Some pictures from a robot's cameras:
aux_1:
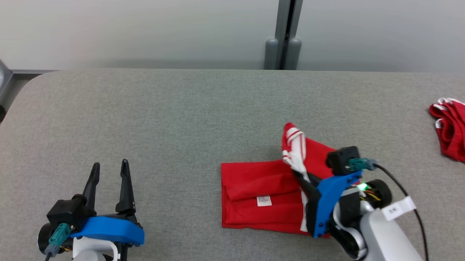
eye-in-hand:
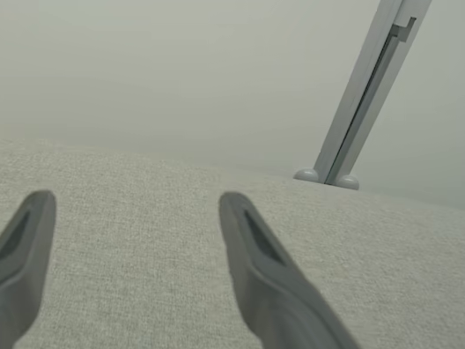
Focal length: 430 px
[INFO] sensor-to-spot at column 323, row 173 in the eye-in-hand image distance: 31 inches
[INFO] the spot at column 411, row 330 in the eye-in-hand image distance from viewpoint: 11 inches
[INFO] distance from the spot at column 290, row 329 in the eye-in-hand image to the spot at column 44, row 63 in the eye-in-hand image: 27 inches
